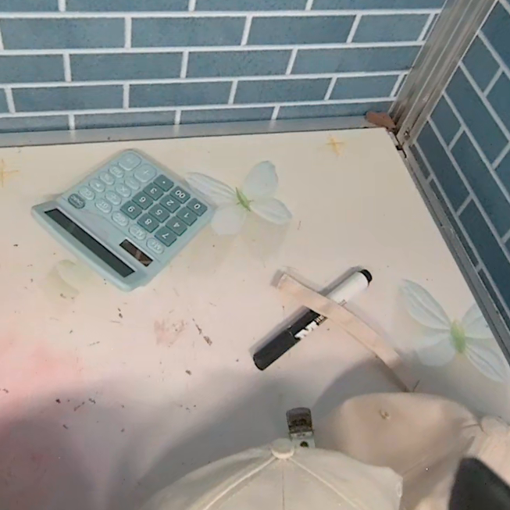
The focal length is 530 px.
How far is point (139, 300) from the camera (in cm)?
49.3
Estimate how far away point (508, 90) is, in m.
0.566
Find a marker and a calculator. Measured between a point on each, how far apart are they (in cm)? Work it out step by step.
Marker: at (358, 278), depth ≈ 52.8 cm
Calculator: at (130, 216), depth ≈ 52.1 cm
Offset across the image ≈ 23.5 cm
Depth offset = 52.8 − 52.1 = 0.7 cm
Straight-line distance = √(offset across the image² + depth offset²) = √(23.5² + 0.7²) = 23.5 cm
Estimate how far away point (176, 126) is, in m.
0.643
